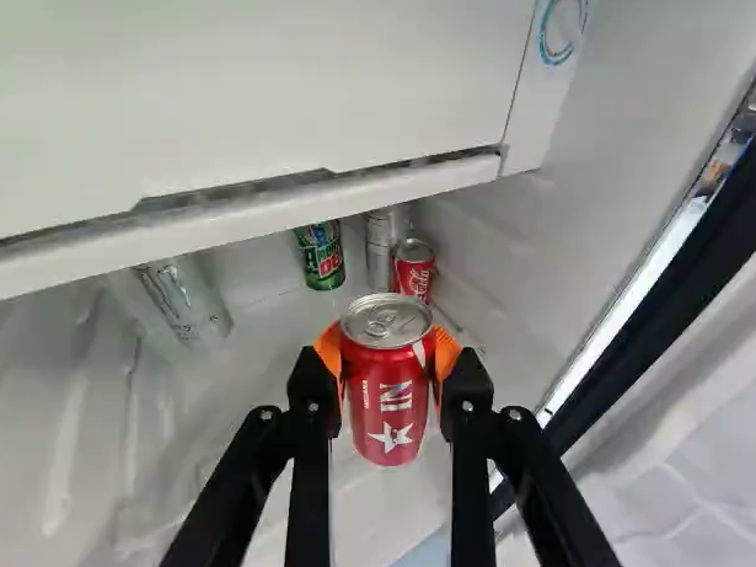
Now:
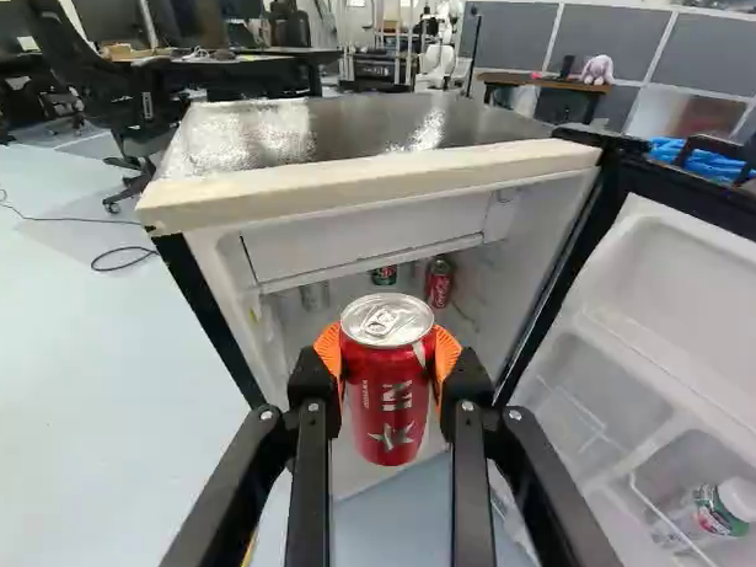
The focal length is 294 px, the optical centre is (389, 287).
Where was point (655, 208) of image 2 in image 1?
out of view
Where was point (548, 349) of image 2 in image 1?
[706, 411]
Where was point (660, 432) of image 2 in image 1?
out of view
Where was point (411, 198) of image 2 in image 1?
out of view
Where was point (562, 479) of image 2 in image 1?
on the gripper
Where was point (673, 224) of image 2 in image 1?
out of view
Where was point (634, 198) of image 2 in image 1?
out of view
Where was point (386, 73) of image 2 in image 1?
hidden
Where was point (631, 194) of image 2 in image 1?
out of view
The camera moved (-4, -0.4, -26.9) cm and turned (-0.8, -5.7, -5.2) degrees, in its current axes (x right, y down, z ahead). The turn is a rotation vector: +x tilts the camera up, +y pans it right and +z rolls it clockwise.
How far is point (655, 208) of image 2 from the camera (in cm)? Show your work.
Match in image 1: out of view, so can't triangulate
Depth by eye ≈ 28.9 cm
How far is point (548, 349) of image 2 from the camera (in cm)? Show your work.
Match in image 1: (706, 411)
Lens distortion: too large to triangulate
Depth by eye ≈ 40.8 cm
